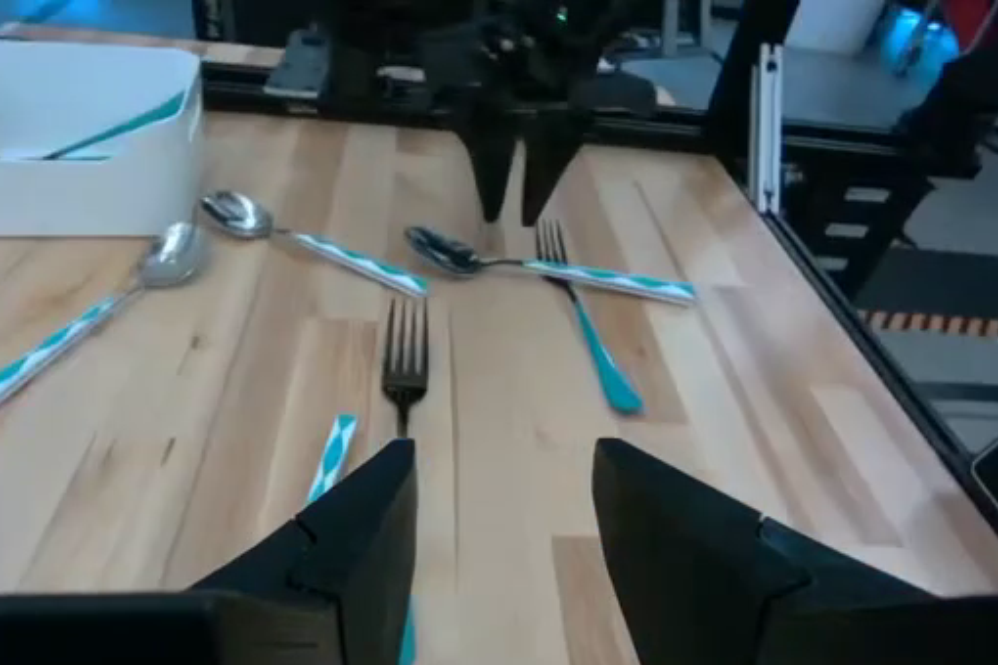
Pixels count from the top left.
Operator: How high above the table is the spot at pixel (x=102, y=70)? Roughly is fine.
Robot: 7 centimetres.
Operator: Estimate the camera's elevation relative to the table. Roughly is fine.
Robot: 25 centimetres.
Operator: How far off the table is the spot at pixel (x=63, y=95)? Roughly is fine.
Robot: 5 centimetres.
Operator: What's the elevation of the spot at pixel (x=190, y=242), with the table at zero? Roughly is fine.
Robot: 2 centimetres.
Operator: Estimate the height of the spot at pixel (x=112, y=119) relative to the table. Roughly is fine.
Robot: 4 centimetres.
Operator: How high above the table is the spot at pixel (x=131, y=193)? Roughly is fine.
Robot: 3 centimetres.
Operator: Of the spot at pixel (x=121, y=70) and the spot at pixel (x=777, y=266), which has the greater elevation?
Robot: The spot at pixel (x=121, y=70).
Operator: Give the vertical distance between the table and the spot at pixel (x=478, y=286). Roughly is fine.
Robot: 0 centimetres.
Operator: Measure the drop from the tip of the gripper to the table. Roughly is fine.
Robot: 16 centimetres.
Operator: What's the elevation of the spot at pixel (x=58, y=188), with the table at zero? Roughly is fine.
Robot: 4 centimetres.
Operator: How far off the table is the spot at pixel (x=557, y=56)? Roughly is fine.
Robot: 13 centimetres.
